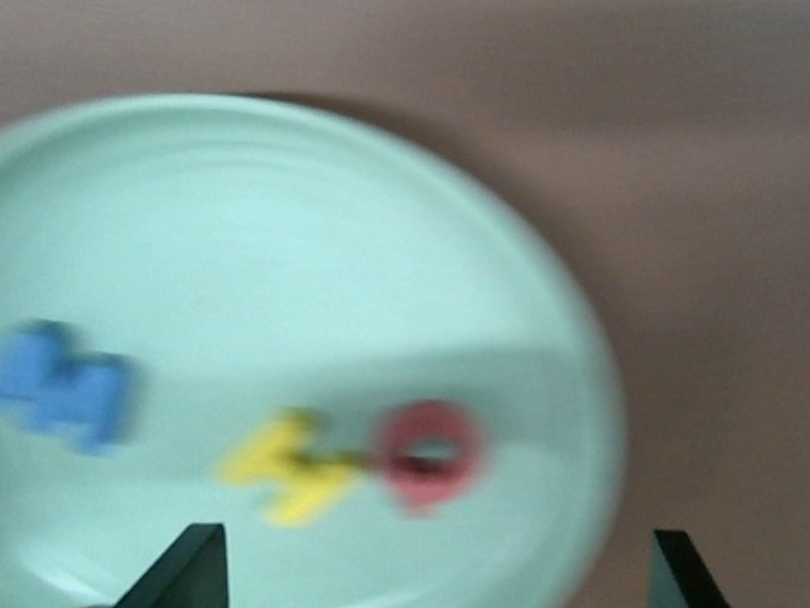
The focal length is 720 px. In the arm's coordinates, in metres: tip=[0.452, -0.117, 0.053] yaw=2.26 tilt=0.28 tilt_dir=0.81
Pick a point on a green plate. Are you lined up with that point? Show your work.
Green plate: pixel (276, 257)
Spot straight below the gripper: (443, 436)
Offset right in the picture ≈ -0.044 m
Offset up in the picture ≈ 0.057 m
Picture right, in the arm's axes = (cos(yaw), sin(yaw)) = (cos(2.26), sin(2.26)) = (-0.636, 0.772)
Picture up, in the arm's axes = (-sin(yaw), cos(yaw)) = (-0.772, -0.636)
Move = offset right * picture right + offset up * picture up = -0.044 * (-0.636, 0.772) + 0.057 * (-0.772, -0.636) = (-0.016, -0.070) m
New position = tip + move = (0.452, -0.117) + (-0.016, -0.070) = (0.436, -0.187) m
Length of the move = sqrt((-0.016)^2 + (-0.070)^2) = 0.072 m
Lined up (within 0.02 m)? 0.072 >= 0.02, so no
